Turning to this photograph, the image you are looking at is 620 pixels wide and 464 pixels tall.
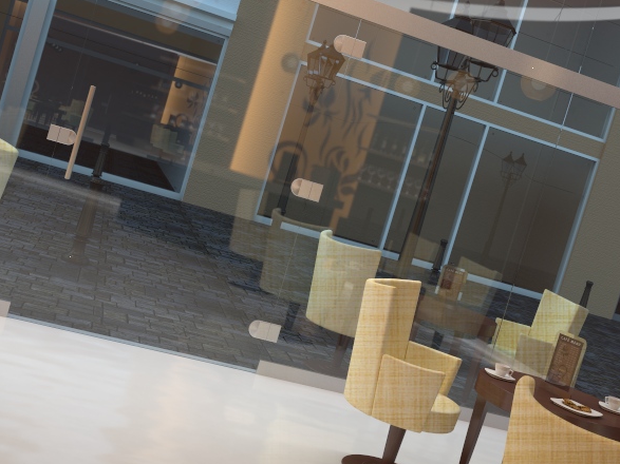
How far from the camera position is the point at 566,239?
22.1 ft

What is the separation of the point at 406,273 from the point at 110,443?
9.06 feet

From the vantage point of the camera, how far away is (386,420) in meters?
4.70

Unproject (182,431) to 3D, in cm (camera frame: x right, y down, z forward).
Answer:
(-64, 101, 481)

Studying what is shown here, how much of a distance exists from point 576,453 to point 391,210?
3815 millimetres

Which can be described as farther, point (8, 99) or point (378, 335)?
point (8, 99)

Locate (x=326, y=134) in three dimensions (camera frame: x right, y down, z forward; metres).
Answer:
(0.12, -0.66, 6.28)

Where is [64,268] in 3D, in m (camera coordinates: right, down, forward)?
(-1.55, 0.23, 6.07)

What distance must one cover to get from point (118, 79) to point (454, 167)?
233 centimetres

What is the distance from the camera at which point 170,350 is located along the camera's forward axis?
247 inches

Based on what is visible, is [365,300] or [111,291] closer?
[365,300]

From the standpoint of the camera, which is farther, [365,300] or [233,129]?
[233,129]

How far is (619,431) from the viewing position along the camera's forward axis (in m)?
4.56

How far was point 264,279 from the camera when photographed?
249 inches

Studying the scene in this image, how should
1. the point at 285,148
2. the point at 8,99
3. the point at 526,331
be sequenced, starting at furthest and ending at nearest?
1. the point at 526,331
2. the point at 285,148
3. the point at 8,99

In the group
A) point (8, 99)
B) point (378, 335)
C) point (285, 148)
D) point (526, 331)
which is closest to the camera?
point (378, 335)

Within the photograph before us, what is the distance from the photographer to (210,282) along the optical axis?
626 centimetres

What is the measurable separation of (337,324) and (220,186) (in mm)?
1255

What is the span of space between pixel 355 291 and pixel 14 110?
2.50m

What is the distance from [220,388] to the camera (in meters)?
5.80

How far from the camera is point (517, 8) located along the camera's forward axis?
21.1 ft

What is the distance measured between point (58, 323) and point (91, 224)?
67 centimetres

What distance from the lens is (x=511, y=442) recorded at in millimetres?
2995
